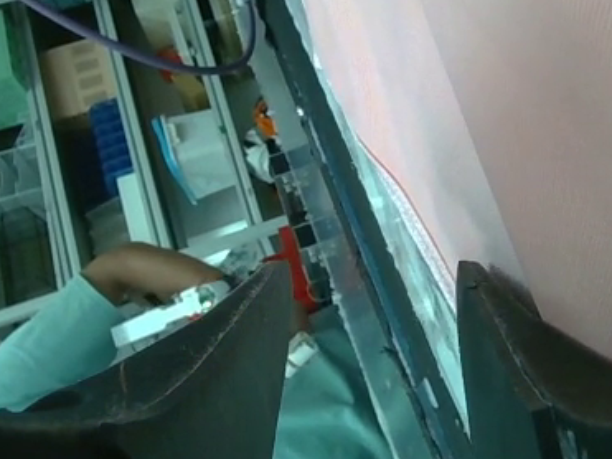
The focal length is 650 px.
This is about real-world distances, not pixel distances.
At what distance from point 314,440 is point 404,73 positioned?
105.2 centimetres

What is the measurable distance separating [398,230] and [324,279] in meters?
0.747

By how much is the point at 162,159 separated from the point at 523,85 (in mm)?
2471

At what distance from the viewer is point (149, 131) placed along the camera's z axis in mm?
2505

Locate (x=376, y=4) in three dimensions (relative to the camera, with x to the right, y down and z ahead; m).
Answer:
(0.018, -0.057, 0.160)

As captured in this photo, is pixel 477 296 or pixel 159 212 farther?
pixel 159 212

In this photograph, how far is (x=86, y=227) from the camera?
8.267 feet

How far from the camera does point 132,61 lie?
8.794 ft

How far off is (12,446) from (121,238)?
2543 millimetres

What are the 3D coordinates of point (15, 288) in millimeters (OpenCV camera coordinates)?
(-993, 198, 2412)

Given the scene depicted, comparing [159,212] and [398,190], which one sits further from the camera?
[159,212]

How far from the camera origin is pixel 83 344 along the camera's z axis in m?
1.148

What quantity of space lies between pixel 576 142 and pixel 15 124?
282.2 centimetres

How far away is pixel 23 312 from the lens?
2.251 m

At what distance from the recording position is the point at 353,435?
1.120 m

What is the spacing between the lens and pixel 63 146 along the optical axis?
2.566 meters

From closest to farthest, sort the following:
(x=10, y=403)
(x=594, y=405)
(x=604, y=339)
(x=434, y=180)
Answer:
(x=594, y=405), (x=604, y=339), (x=434, y=180), (x=10, y=403)

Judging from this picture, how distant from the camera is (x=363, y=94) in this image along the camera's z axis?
21.5 cm

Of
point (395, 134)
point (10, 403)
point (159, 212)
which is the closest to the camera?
point (395, 134)

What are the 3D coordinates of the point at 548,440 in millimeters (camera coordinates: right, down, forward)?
(23, 20, 60)

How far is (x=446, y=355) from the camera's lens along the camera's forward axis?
0.248 meters

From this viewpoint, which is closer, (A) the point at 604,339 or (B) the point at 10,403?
(A) the point at 604,339

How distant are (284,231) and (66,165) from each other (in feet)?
5.272
